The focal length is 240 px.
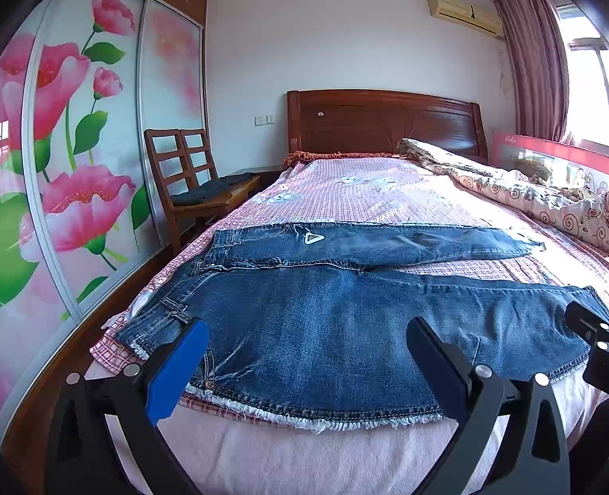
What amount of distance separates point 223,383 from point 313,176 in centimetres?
107.3

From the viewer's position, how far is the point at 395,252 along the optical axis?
1.112 ft

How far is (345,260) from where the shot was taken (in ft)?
1.079

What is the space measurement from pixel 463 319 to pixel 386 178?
924 millimetres

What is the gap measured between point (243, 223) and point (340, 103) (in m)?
1.607

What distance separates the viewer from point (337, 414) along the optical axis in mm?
151

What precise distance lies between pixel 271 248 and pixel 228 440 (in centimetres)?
29.9

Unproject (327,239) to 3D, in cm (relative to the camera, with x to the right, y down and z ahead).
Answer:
(4.1, -1.4, 44.1)

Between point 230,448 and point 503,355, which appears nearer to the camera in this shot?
point 230,448

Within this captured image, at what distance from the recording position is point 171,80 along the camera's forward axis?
125.8 centimetres

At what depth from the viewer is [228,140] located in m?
1.939

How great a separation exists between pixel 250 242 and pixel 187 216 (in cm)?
78.7

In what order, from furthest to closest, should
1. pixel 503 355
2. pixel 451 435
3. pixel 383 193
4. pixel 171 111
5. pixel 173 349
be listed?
pixel 171 111 → pixel 383 193 → pixel 503 355 → pixel 451 435 → pixel 173 349

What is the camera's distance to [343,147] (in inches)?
70.11

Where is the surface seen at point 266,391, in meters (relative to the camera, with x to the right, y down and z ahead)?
(-0.031, 0.117, 0.173)

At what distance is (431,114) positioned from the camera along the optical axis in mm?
1619

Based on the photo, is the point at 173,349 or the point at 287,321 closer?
the point at 173,349

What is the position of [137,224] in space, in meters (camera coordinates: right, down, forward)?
(-0.984, -0.142, 1.192)

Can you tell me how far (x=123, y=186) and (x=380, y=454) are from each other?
58.71 inches

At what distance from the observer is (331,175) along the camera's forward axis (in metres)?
1.130

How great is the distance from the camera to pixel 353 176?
3.469 ft

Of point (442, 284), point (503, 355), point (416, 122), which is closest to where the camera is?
point (503, 355)

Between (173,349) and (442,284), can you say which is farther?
(442,284)
